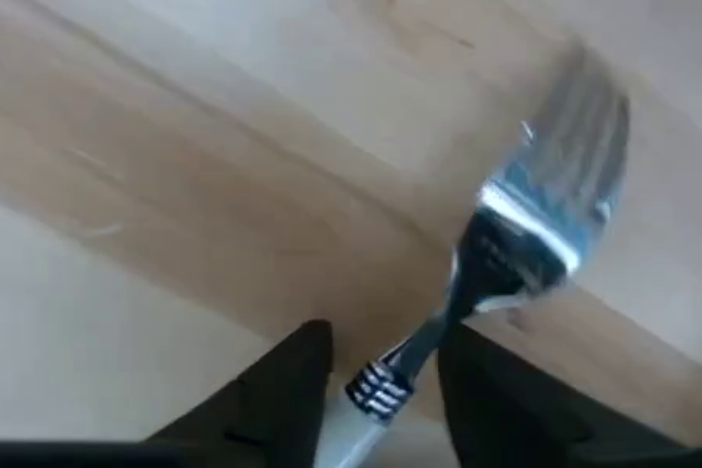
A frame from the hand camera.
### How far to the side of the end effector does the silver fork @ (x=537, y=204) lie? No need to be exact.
Right: 3 cm

